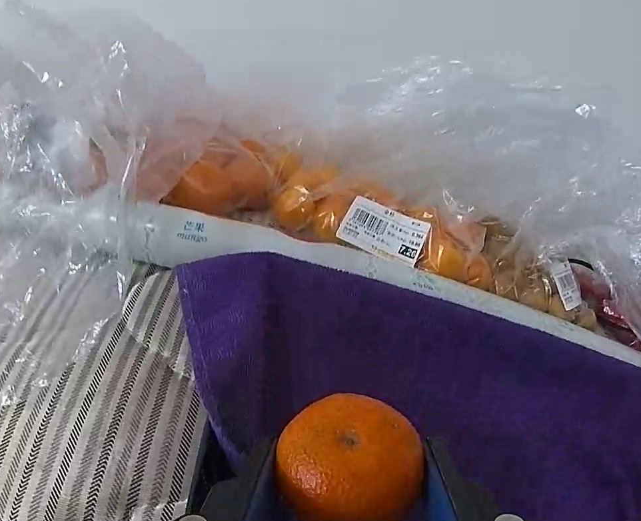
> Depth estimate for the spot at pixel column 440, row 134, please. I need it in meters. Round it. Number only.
0.31
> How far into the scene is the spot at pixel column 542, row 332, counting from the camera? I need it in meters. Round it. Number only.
0.22
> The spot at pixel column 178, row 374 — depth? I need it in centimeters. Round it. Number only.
18
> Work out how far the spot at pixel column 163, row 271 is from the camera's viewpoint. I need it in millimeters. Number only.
228
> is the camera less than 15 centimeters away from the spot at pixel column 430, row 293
No
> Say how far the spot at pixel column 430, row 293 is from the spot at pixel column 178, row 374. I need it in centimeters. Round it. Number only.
14
